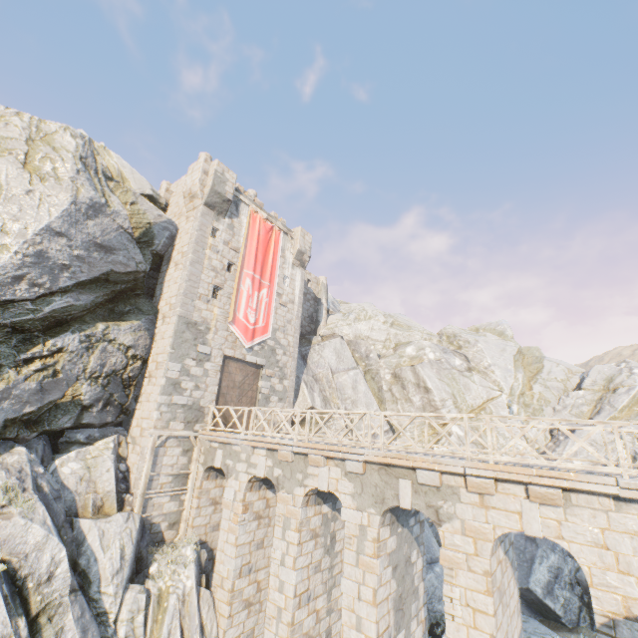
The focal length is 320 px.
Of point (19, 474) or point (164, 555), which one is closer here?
point (19, 474)

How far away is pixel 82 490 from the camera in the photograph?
11883mm

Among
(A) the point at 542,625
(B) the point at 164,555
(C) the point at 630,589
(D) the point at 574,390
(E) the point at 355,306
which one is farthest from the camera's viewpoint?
(E) the point at 355,306

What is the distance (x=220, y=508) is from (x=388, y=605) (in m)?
9.07

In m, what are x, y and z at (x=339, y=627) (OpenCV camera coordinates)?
(0.77, 11.69, 12.09)

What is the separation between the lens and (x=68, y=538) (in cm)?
1048

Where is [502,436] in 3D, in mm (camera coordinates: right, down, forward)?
(13486, 8589, 23391)

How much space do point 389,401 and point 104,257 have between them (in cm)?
2199

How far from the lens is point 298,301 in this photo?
23.2 meters

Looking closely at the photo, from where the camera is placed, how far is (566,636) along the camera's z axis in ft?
43.9

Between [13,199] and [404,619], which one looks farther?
[13,199]

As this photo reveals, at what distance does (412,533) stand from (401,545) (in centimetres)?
100

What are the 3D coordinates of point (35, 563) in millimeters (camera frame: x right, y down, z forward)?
(-8043, 6941, 9047)

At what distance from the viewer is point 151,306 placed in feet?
54.7

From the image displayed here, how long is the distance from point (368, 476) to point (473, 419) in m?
17.9

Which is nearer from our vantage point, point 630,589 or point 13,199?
point 630,589

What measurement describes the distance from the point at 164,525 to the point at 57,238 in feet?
40.9

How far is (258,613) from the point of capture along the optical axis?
504 inches

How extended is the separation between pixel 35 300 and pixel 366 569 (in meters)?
14.0

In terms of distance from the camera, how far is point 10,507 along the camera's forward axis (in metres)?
9.30

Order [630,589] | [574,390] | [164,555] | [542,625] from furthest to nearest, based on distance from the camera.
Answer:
[574,390] > [542,625] > [164,555] > [630,589]

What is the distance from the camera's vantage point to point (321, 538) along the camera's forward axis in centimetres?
1195

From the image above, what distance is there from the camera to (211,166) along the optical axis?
18.3 meters
